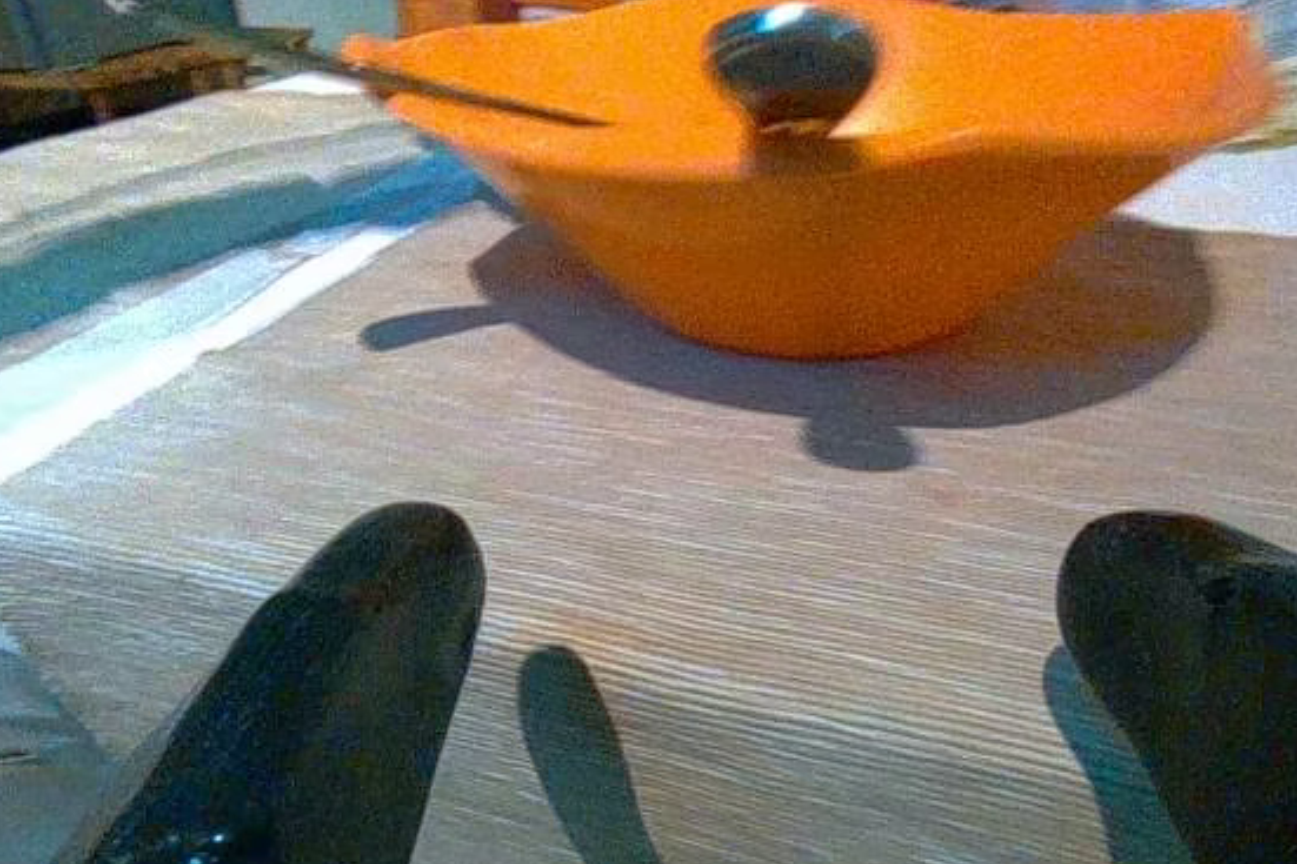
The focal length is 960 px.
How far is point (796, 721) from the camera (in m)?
0.124
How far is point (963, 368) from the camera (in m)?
0.204
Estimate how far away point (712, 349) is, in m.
0.212
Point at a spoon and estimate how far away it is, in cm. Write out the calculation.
Pixel: (796, 62)
Edges: (712, 69), (874, 69)
Size in pixels = 874 - 712 = 162 px
True size ≈ 1.9 cm
Distance from the camera = focal length · true size / size in pixels = 960 · 1.9 / 162 = 11.3 cm
